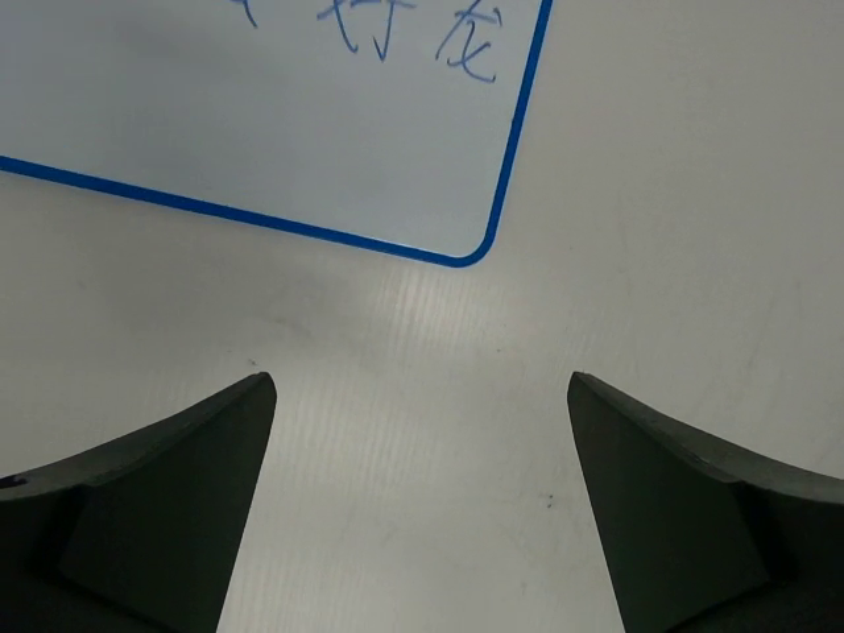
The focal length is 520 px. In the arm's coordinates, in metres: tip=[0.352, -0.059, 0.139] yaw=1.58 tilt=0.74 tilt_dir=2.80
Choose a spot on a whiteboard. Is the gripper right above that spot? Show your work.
Whiteboard: pixel (352, 121)
Going straight down, the gripper lands at: (351, 311)
Error right in the picture ≈ 0.003 m
Error up in the picture ≈ 0.093 m
Picture right, in the arm's axes = (cos(yaw), sin(yaw)) = (cos(1.58), sin(1.58)) = (-0.009, 1.000)
Picture up, in the arm's axes = (-sin(yaw), cos(yaw)) = (-1.000, -0.009)
Move = error right * picture right + error up * picture up = 0.003 * (-0.009, 1.000) + 0.093 * (-1.000, -0.009) = (-0.093, 0.002) m
Goal = tip + move = (0.352, -0.059) + (-0.093, 0.002) = (0.259, -0.057) m
Distance to move = sqrt((-0.093)^2 + 0.002^2) = 0.093 m
Lined up (within 0.02 m)? 0.093 >= 0.02, so no
